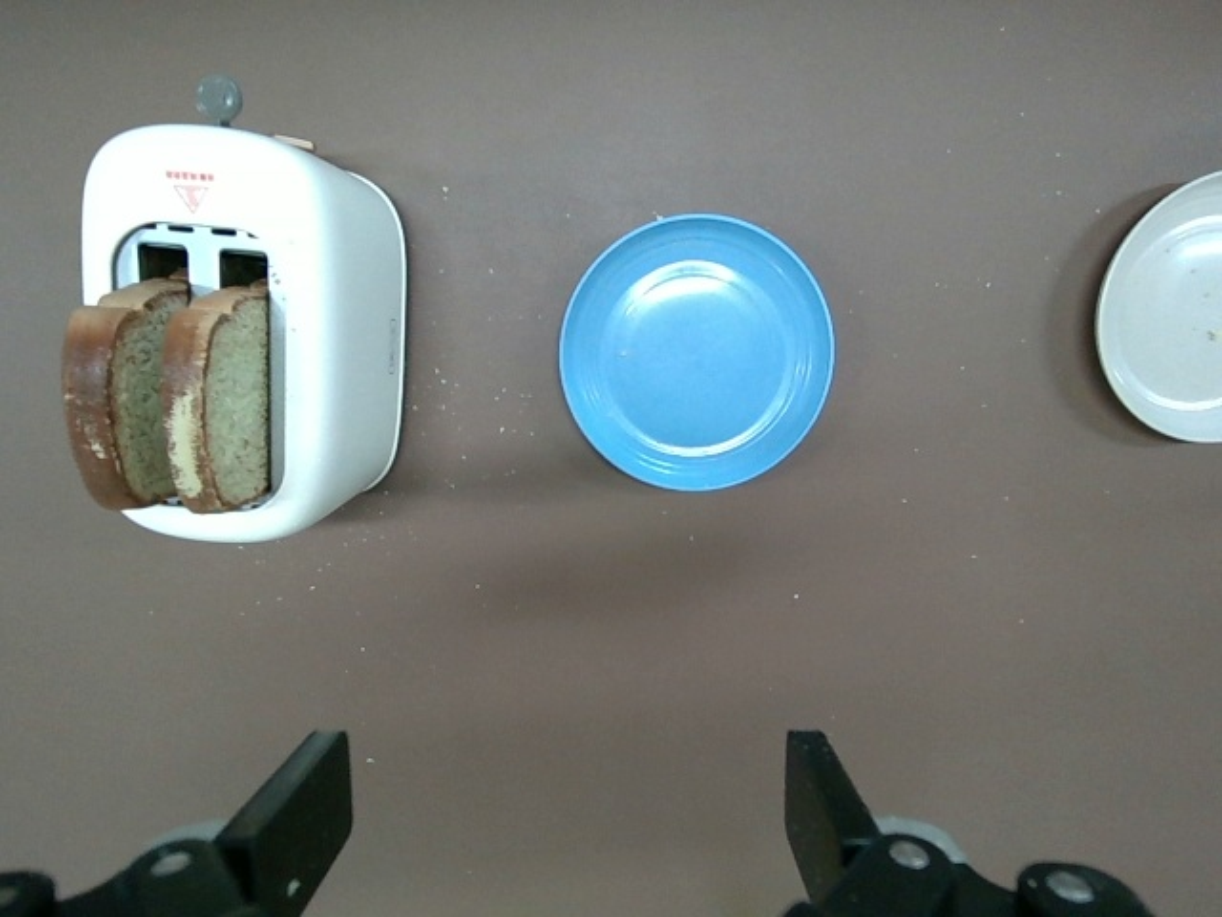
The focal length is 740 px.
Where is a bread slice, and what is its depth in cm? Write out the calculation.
Pixel: (111, 342)
Opposite edges: (110, 506), (128, 287)
Size in the image = sqrt((128 - 110)^2 + (506 - 287)^2) = 220 px
Actual size: about 10.4 cm
Distance from the camera = focal length * actual size / size in the image = 740 * 10.4 / 220 = 35.0 cm
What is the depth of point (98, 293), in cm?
38.2
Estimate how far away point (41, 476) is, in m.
0.562
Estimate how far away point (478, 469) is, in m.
0.570
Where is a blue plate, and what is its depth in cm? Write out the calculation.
Pixel: (697, 344)
Opposite edges: (696, 214), (696, 490)
Size in the image = 490 - 214 = 276 px
Actual size: about 19.7 cm
Distance from the camera = focal length * actual size / size in the image = 740 * 19.7 / 276 = 52.8 cm
